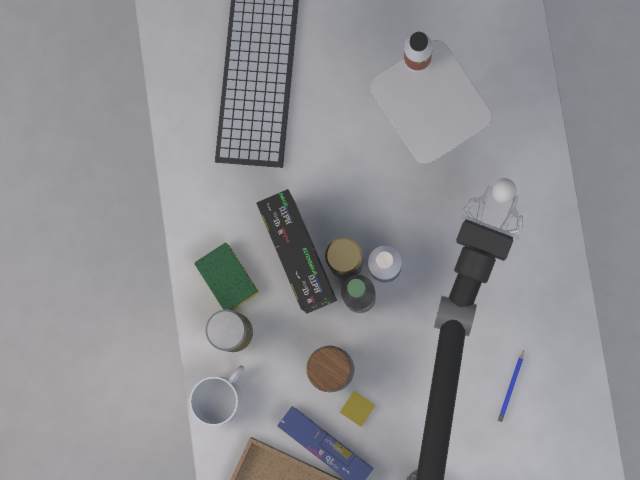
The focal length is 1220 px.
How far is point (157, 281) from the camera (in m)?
3.208
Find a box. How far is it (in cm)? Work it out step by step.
Pixel: (296, 251)
Edges: (273, 196), (320, 307)
Span in pixels = sqrt((320 - 273)^2 + (307 - 196)^2) = 121 px
Real span ≈ 21.8 cm
Distance = focal length * real span / span in pixels = 1220 * 21.8 / 121 = 219.8 cm
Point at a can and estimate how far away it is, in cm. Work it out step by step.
Pixel: (229, 331)
Edges: (206, 330), (252, 330)
Span in pixels = 252 - 206 = 46 px
Real span ≈ 8.6 cm
Distance = focal length * real span / span in pixels = 1220 * 8.6 / 46 = 228.1 cm
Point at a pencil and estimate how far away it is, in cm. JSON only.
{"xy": [511, 387], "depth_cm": 224.2}
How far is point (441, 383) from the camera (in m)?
2.004
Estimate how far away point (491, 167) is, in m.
2.300
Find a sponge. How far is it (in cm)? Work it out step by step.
Pixel: (226, 277)
Edges: (210, 252), (242, 303)
Span in pixels = sqrt((242 - 210)^2 + (303 - 252)^2) = 60 px
Real span ≈ 11.4 cm
Distance = focal length * real span / span in pixels = 1220 * 11.4 / 60 = 231.8 cm
